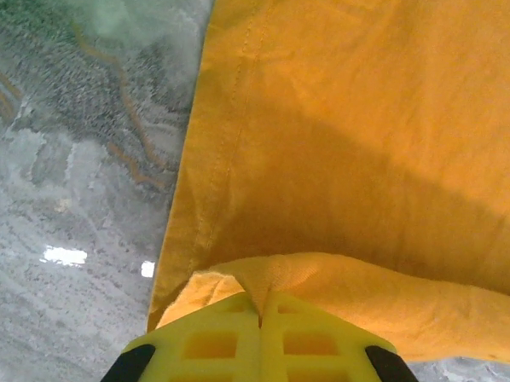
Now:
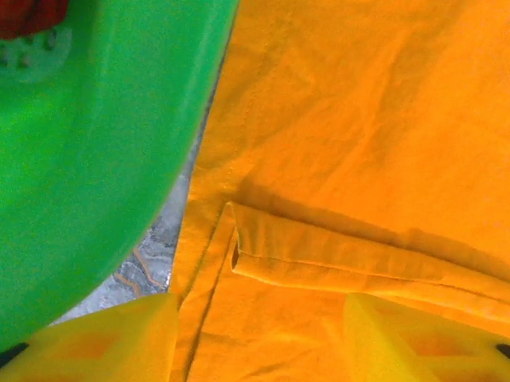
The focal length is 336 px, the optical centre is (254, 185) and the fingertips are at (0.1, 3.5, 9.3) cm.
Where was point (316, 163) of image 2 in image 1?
[339, 33]
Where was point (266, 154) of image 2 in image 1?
[287, 14]
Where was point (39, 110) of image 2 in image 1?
out of view
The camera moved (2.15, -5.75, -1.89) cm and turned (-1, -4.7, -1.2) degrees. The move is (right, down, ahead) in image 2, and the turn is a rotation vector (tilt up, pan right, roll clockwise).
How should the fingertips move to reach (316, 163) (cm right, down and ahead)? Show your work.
Match in image 1: (339, 33)
Lens distortion: small
With the camera's turn undone = (339, 33) rotated by (1, 4.7, 1.2) degrees = (373, 24)
Shift in y = 24 - 163 = -139 px
Pixels from centre = 24 - 185 = -161 px
Depth = (focal length * move down - pixels from centre * move ahead) / shift = (336 * (-5.75) - (-161) * (-1.89)) / (-139) = (-1932 - 304.29) / (-139) = -2236.29 / (-139) = 16.1 cm
Right of the camera = (x - centre x) * depth / focal length = (316 - 254) * 16.1 / 336 = 3.0 cm
Down from the camera = (y - centre y) * depth / focal length = (163 - 185) * 16.1 / 336 = -1.1 cm
Offset = (right, down, depth) - fingertips = (3.0, -1.1, 16.1) - (0.1, 3.5, 9.3) = (2.9, -4.6, 6.8) cm
Between the fingers? no
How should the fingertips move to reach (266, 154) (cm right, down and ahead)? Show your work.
Match in image 1: (287, 14)
Lens distortion: small
With the camera's turn undone = (287, 14) rotated by (1, 4.7, 1.2) degrees = (319, 5)
Shift in y = 5 - 154 = -149 px
Pixels from centre = 5 - 185 = -180 px
Depth = (focal length * move down - pixels from centre * move ahead) / shift = (336 * (-5.75) - (-180) * (-1.89)) / (-149) = (-1932 - 340.2) / (-149) = -2272.2 / (-149) = 15.2 cm
Right of the camera = (x - centre x) * depth / focal length = (266 - 254) * 15.2 / 336 = 0.5 cm
Down from the camera = (y - centre y) * depth / focal length = (154 - 185) * 15.2 / 336 = -1.4 cm
Offset = (right, down, depth) - fingertips = (0.5, -1.4, 15.2) - (0.1, 3.5, 9.3) = (0.4, -4.9, 5.9) cm
Between the fingers? no
